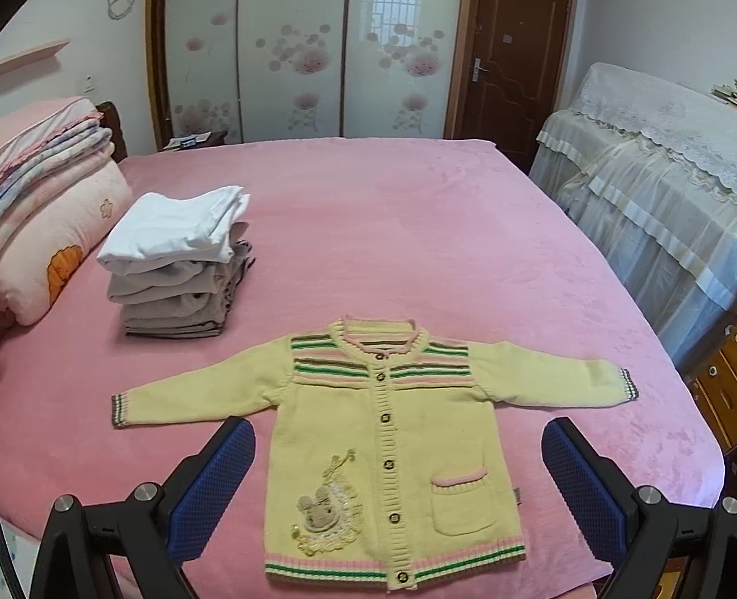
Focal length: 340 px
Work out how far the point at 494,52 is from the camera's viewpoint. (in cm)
217.8
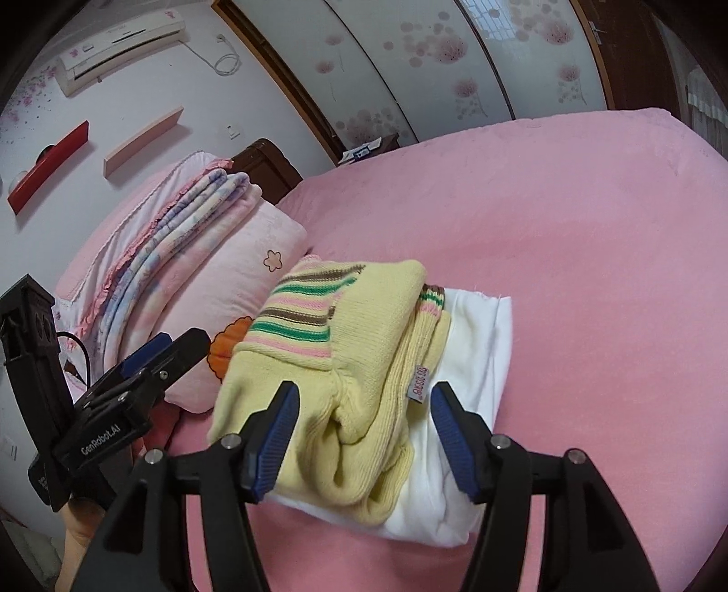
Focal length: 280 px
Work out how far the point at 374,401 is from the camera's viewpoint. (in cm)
15.1
